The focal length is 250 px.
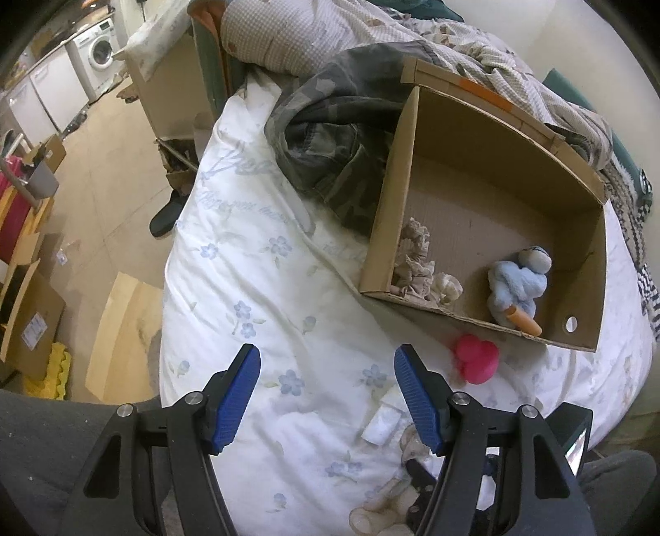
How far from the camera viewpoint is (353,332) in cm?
22.3

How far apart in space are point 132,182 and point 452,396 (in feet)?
4.11

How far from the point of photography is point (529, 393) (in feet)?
0.71

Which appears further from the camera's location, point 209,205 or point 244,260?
point 209,205

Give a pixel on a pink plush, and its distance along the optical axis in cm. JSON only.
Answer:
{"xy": [474, 358], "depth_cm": 20.4}

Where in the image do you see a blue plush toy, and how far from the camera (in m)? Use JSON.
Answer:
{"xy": [517, 284], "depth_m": 0.209}

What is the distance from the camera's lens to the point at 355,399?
20.3cm

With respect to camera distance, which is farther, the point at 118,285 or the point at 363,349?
the point at 118,285

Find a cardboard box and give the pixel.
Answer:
[383, 230]

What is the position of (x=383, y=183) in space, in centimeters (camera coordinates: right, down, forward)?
(5.6, -9.7, 23.7)

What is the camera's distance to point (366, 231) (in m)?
0.26

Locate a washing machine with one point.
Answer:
(96, 54)

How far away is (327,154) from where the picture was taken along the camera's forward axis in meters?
0.23

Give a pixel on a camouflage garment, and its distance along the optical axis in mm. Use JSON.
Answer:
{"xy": [330, 136], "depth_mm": 240}

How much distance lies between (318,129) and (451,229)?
184 mm

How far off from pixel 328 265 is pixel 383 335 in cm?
8.3

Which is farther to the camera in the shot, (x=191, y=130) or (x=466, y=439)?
(x=191, y=130)

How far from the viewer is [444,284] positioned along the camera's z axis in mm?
213

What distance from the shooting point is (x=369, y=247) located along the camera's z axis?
0.769 feet

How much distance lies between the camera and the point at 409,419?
0.20 m

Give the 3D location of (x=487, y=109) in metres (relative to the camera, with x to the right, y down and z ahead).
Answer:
(0.248, -0.265, 0.267)

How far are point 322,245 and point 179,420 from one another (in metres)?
0.21
